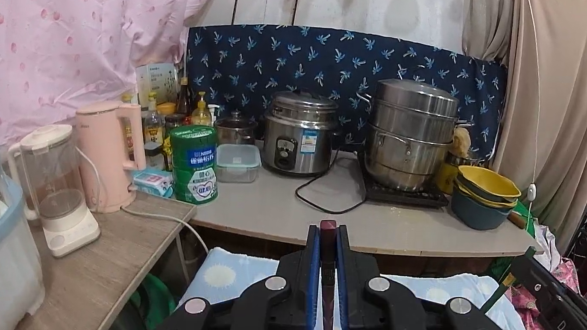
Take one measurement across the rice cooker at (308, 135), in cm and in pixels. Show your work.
Actual span: about 22.4 cm
Edge pixels: (265, 126), (332, 141)
Span in the image = sqrt((332 - 265)^2 + (141 - 126)^2) = 69 px
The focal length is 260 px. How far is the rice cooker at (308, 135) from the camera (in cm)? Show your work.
Depth = focal length * actual span / span in the image = 260 * 22.4 / 69 = 84.4 cm
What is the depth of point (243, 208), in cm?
65.3
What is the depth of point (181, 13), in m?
0.794
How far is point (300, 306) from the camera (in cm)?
7.1
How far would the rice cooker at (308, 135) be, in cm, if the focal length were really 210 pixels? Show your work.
Depth = focal length * actual span / span in the image = 210 * 22.4 / 69 = 68.2 cm
